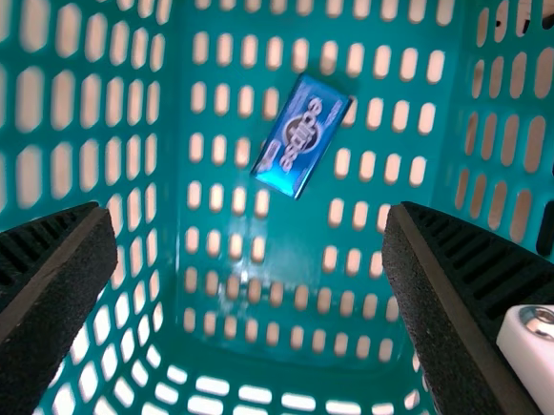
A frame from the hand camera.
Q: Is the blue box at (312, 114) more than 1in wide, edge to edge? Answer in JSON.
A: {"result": true}
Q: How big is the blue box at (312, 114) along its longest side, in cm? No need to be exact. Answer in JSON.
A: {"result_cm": 8}
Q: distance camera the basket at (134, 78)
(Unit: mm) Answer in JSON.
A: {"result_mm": 223}
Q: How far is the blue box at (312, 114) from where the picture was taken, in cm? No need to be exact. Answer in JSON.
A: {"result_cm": 24}
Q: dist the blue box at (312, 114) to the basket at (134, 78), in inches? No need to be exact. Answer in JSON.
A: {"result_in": 4}
